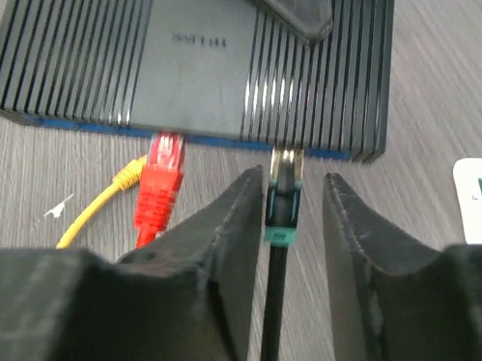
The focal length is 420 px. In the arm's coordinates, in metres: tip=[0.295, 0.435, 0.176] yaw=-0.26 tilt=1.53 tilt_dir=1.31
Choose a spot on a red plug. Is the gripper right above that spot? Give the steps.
Red plug: pixel (162, 175)
Spot straight below the gripper: (288, 179)
Error right in the image ≈ -0.043 m
Error up in the image ≈ -0.001 m
Image right, in the arm's axes = (cos(yaw), sin(yaw)) = (cos(-0.26), sin(-0.26)) = (0.966, -0.257)
Image up, in the arm's axes = (-sin(yaw), cos(yaw)) = (0.257, 0.966)
Move = error right * image right + error up * image up = -0.043 * (0.966, -0.257) + (-0.001) * (0.257, 0.966) = (-0.042, 0.010) m
Target = tip + move = (0.295, 0.435) + (-0.042, 0.010) = (0.253, 0.445) m
Length of the move = sqrt((-0.042)^2 + 0.010^2) = 0.043 m
Lined up (within 0.02 m)? 0.043 >= 0.02, so no
